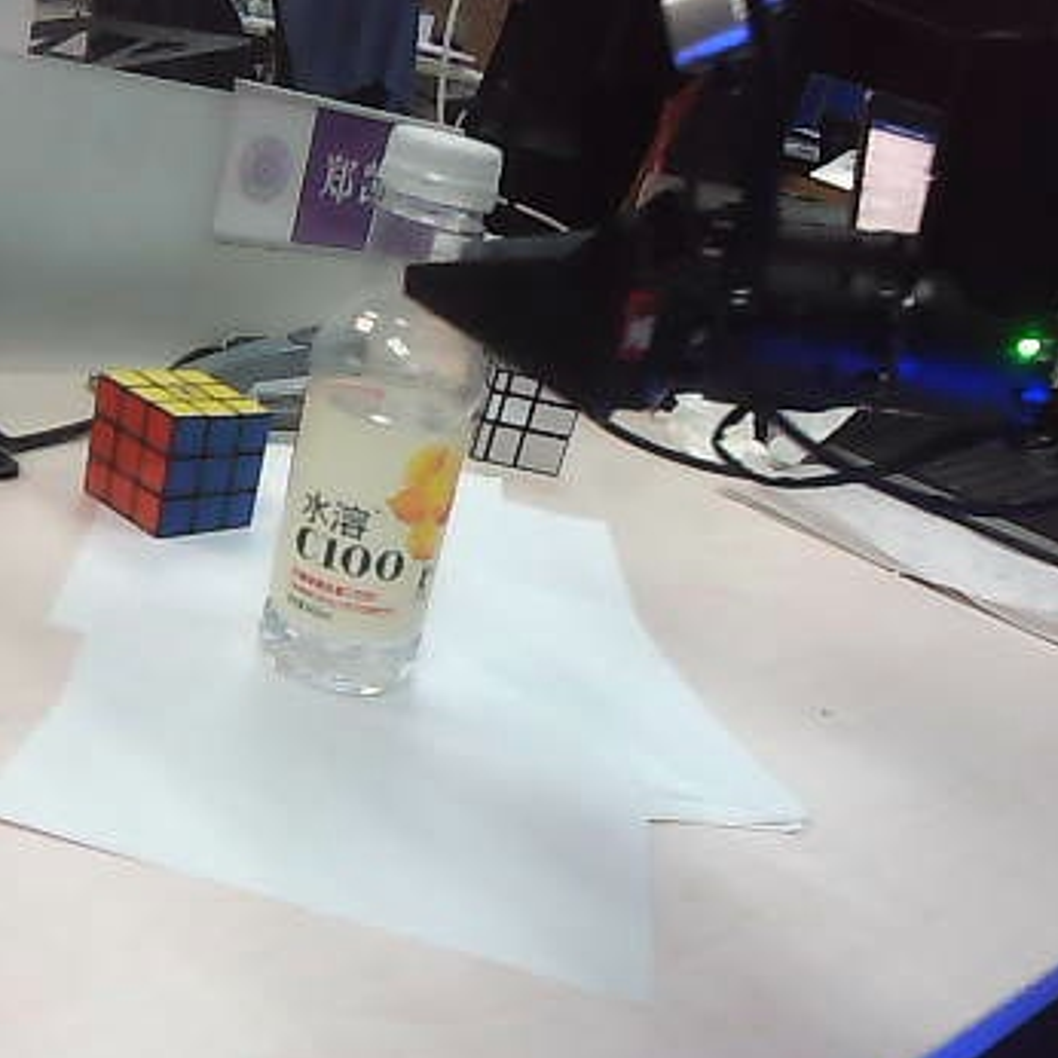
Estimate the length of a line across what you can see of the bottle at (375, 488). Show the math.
Physical size ≈ 20.1 cm
Opposite edges: (336, 688), (447, 133)
Size in pixels = √((447 − 336)² + (688 − 133)²) = 566 px
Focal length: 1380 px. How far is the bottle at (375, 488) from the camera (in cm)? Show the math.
Distance from the camera = focal length × physical size ÷ size in pixels = 1380 × 20.1 ÷ 566 = 49.0 cm
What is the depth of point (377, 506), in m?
0.495
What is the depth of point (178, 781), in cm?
45.0
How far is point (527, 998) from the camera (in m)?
0.395
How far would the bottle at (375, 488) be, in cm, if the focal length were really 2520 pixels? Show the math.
Distance from the camera = focal length × physical size ÷ size in pixels = 2520 × 20.1 ÷ 566 = 89.5 cm
